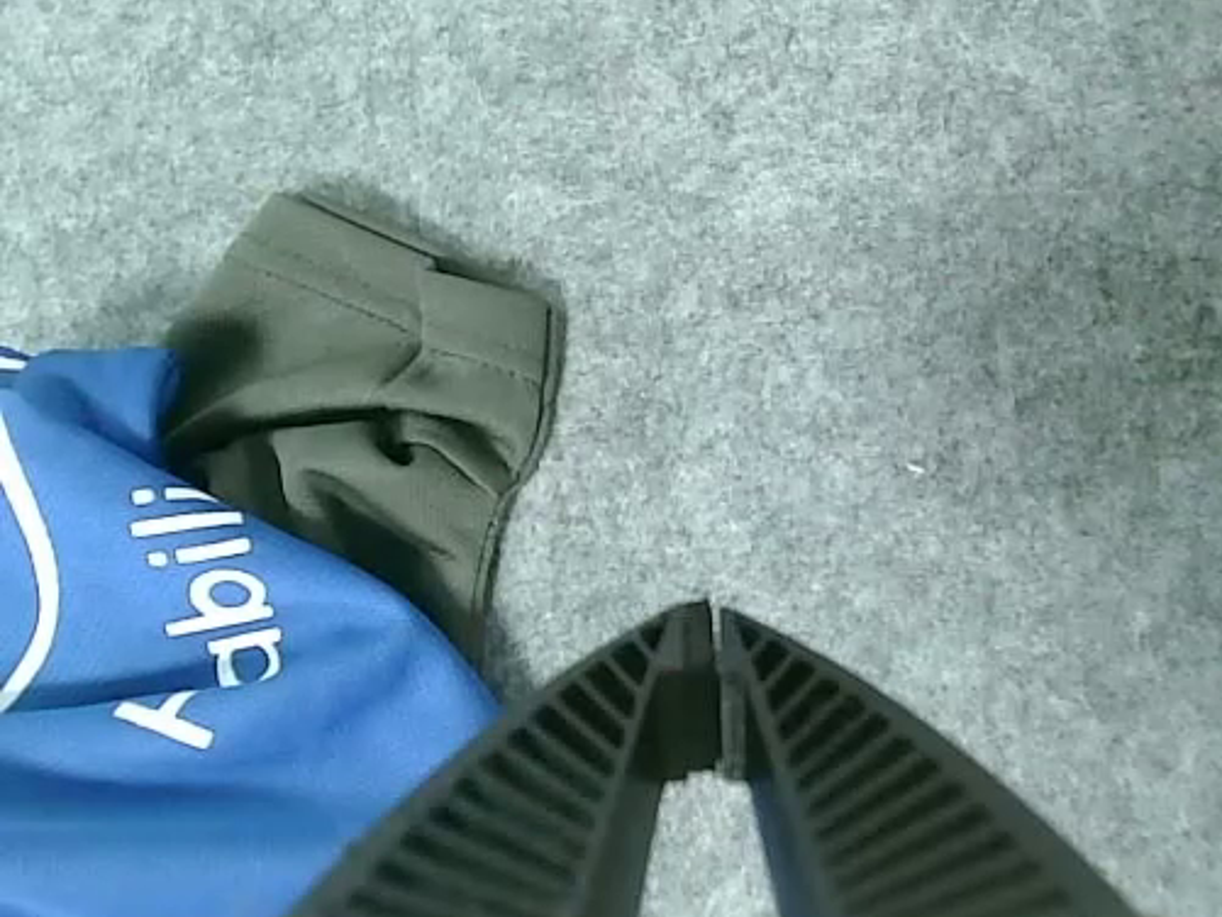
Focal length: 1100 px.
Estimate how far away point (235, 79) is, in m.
0.26
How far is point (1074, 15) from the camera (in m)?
0.22
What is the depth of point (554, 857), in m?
0.09
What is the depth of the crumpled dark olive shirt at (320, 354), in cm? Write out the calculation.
Actual size ≈ 8.3 cm
Opposite edges: (209, 282), (521, 486)
Apparent size = √((521 - 209)² + (486 - 282)²) = 373 px
Depth = focal length × actual size / apparent size = 1100 × 8.3 / 373 = 24.5 cm
